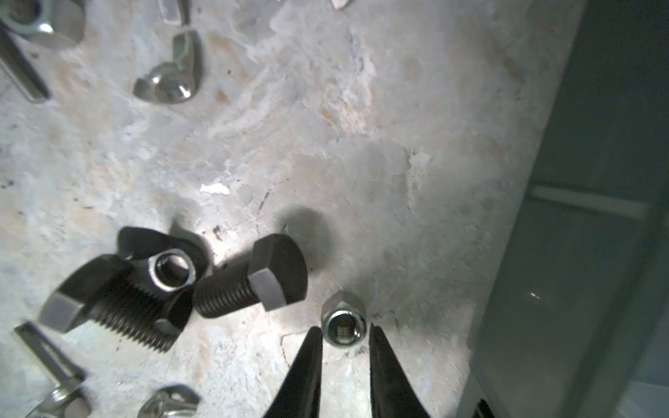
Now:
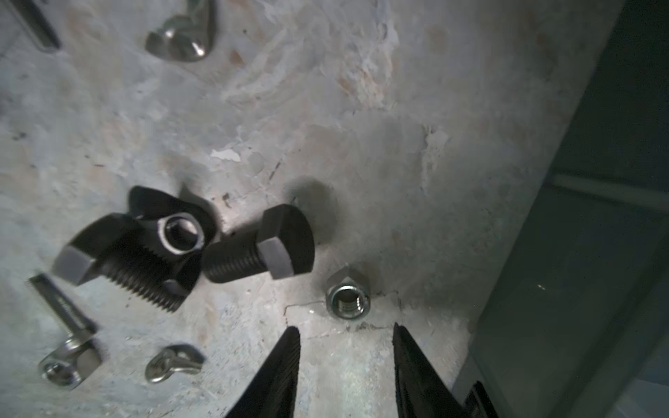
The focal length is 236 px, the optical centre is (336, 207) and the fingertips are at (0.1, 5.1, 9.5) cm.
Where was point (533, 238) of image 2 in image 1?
[521, 249]
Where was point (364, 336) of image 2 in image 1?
[363, 361]
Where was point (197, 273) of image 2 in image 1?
[189, 309]
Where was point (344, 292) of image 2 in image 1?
[340, 317]
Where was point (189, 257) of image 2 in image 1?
[180, 294]
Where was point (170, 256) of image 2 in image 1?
[161, 294]
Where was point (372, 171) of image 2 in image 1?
[359, 194]
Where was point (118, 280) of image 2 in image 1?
[108, 323]
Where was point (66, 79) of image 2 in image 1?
[55, 126]
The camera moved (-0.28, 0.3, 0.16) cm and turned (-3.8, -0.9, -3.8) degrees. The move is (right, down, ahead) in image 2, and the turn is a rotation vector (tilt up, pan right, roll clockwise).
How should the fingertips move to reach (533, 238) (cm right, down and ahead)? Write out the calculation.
Same point in image 1: (521, 249)
Lens distortion: small
Without the rotation = (521, 249) rotated by (3.8, 0.9, 3.8) degrees = (522, 246)
Shift in x = 522 − 533 = -11 px
Pixels from centre = 522 − 336 = 186 px
Depth = (focal length × move right − pixels from centre × move ahead) / shift = (236 × (-0.28) − 186 × 0.16) / (-11) = (-66.08 − 29.76) / (-11) = -95.84 / (-11) = 8.7 cm
Right of the camera = (x − centre x) × depth / focal length = (533 − 336) × 8.7 / 236 = 7.3 cm
Down from the camera = (y − centre y) × depth / focal length = (238 − 207) × 8.7 / 236 = 1.1 cm
From the fingertips = (right, down, depth) − fingertips = (7.3, 1.1, 8.7) − (0.1, 5.1, 9.5) = (7.2, -4.0, -0.8) cm
Would closing now pinch that exact spot? no
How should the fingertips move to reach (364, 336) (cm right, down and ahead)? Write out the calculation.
Same point in image 1: (363, 361)
Lens distortion: small
Without the rotation = (363, 361) rotated by (3.8, 0.9, 3.8) degrees = (356, 341)
Shift in x = 356 − 364 = -8 px, too small to triangulate
Depth by eye ≈ 11.5 cm
Right of the camera ≈ 1.3 cm
Down from the camera ≈ 5.9 cm
From the fingertips = (right, down, depth) − fingertips = (1.3, 5.9, 11.5) − (0.1, 5.1, 9.5) = (1.2, 0.8, 2.0) cm
Would closing now pinch that exact spot? maybe
